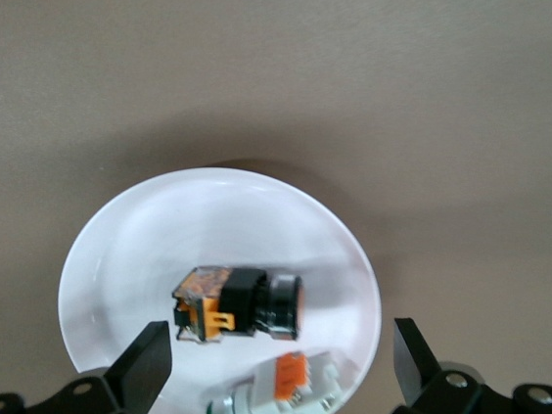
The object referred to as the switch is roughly 7 centimeters long.
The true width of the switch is 4 centimeters.
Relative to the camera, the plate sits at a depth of 22 centimeters.
